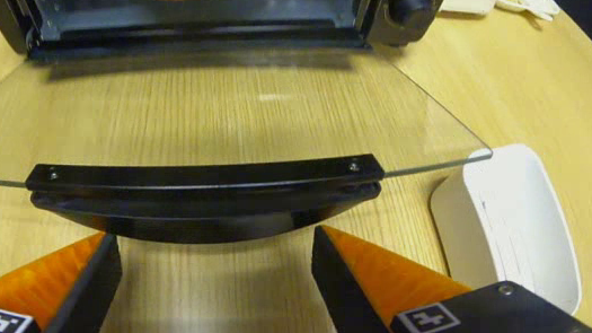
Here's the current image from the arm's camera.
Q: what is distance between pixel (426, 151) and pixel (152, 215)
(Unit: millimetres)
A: 195 millimetres
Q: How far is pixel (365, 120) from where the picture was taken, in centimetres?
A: 26.4 centimetres
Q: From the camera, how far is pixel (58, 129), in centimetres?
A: 22.1 centimetres
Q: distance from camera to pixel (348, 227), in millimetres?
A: 220 millimetres
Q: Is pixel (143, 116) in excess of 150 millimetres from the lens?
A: yes
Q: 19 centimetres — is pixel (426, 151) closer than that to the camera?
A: no
